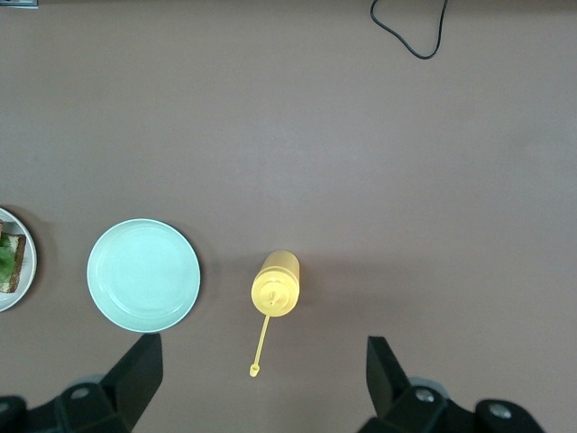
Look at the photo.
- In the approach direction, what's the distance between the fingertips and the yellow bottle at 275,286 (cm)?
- About 27.7 centimetres along the axis.
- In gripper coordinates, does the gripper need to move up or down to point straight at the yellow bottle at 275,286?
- It's down.
